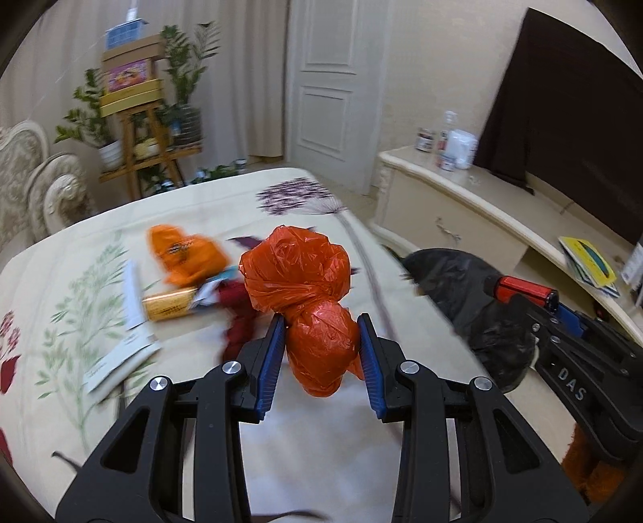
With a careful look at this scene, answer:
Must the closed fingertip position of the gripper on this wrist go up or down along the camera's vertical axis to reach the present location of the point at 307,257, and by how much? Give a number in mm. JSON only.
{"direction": "up", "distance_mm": 36}

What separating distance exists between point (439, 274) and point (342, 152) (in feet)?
4.951

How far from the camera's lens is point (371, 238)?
295 millimetres

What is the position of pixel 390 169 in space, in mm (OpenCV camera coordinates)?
(268, -359, 918)

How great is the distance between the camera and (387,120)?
4.384 feet

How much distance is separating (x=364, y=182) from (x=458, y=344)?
5.330 feet

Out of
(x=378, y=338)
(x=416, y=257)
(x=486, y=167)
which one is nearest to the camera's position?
(x=378, y=338)

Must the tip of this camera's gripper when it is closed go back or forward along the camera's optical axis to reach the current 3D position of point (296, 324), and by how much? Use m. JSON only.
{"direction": "back", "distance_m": 0.024}

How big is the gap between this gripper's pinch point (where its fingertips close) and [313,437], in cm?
8.3

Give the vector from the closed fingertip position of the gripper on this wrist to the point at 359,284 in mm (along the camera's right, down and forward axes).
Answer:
(36, -12, 106)

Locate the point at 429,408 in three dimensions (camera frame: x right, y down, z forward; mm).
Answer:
(29, 41, 55)

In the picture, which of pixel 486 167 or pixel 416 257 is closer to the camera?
pixel 416 257

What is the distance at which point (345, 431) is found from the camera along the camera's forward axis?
0.454 ft

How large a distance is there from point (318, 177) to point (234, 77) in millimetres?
1081

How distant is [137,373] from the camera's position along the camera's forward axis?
146mm

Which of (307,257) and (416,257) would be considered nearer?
(307,257)

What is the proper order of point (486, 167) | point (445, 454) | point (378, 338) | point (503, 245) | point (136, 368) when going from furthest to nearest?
point (486, 167) > point (503, 245) > point (136, 368) > point (378, 338) > point (445, 454)

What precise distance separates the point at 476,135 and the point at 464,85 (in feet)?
0.934

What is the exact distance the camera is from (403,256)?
1.067 metres

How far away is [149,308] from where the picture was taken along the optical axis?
0.174 meters

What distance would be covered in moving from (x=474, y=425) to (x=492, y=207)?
823 millimetres

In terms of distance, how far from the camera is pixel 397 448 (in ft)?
0.417

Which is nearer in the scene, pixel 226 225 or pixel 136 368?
pixel 136 368

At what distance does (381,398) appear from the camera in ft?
0.216

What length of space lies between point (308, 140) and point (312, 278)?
6.546 feet

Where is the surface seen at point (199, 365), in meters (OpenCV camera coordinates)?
(-0.096, 0.083, 0.165)

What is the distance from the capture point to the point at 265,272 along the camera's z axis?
0.369ft
